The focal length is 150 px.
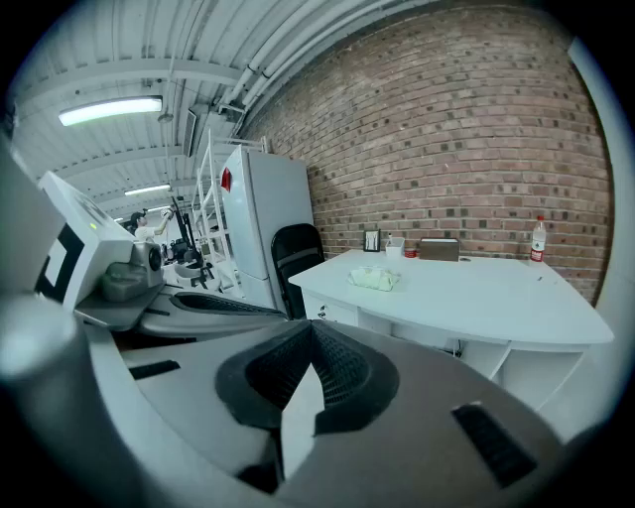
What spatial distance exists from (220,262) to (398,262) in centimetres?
194.1

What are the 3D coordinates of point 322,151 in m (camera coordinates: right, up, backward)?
(0.052, 0.782, -1.054)

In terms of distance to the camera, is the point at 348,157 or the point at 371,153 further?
the point at 348,157

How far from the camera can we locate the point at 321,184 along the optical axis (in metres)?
1.15

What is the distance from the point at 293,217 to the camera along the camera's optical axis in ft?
3.46

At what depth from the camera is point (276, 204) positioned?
3.109 feet

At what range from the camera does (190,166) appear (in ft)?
8.23

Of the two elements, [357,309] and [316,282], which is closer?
[357,309]

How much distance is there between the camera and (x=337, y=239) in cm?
118.4

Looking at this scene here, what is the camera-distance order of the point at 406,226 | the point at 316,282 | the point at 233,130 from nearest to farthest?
1. the point at 316,282
2. the point at 406,226
3. the point at 233,130

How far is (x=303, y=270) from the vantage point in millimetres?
1064

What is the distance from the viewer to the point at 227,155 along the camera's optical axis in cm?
118.2

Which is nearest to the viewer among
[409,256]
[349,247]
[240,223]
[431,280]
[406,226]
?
[431,280]

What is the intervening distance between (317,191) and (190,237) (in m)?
2.48

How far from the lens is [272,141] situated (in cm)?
141.5

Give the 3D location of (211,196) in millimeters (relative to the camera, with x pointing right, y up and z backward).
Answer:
(-1061, 546, -1298)

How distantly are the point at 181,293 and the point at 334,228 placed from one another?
1.13 m

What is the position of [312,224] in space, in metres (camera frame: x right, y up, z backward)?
(-0.034, 0.209, -1.191)

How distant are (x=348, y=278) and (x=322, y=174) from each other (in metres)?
0.91

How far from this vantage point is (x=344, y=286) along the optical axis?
56.7 centimetres

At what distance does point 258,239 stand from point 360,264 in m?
0.61

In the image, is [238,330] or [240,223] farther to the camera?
[240,223]

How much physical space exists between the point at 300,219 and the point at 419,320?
96.5 cm
